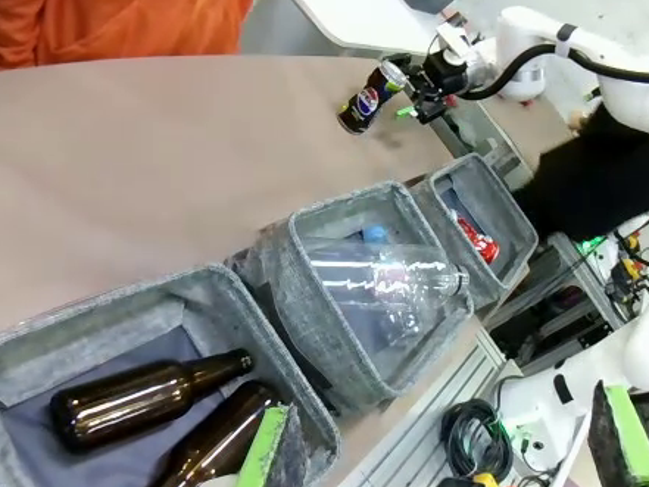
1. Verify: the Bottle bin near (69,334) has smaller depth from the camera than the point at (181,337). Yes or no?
Yes
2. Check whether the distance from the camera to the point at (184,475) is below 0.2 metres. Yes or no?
No
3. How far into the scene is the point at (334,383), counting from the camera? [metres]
0.523
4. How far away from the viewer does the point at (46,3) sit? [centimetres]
63.5
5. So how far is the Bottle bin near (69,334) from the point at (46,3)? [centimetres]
50.9
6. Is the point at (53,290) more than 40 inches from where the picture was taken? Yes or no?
No
